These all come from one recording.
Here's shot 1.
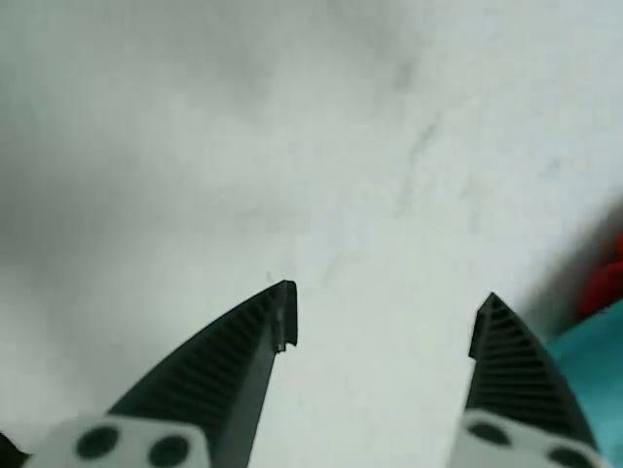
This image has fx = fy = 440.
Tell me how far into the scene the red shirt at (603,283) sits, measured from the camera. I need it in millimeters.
180 millimeters
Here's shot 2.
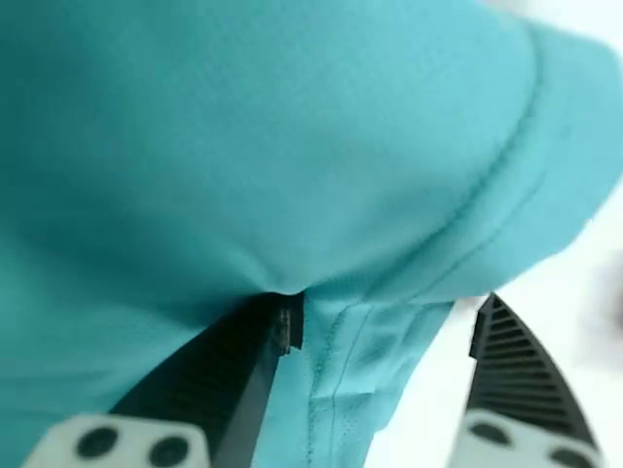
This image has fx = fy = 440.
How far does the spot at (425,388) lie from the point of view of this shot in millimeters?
141 millimeters
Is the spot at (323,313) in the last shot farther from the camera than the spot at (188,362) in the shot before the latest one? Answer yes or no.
yes
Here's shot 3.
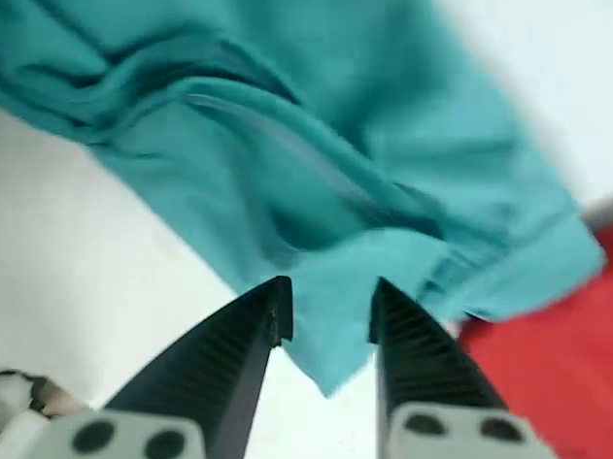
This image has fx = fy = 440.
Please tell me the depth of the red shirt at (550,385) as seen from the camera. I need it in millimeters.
178 millimeters
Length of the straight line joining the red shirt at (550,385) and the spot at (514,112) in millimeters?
112 millimeters
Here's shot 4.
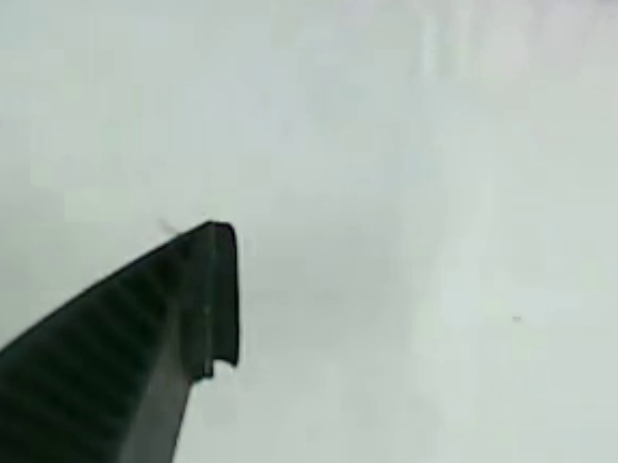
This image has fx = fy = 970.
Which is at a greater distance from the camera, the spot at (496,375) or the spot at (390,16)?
the spot at (496,375)
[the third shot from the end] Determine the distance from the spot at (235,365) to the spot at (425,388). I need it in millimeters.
72 millimeters
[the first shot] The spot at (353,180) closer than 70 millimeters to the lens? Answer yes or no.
no
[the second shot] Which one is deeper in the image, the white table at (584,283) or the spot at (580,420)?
the white table at (584,283)
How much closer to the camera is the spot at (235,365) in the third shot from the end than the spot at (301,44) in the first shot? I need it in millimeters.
62 millimeters
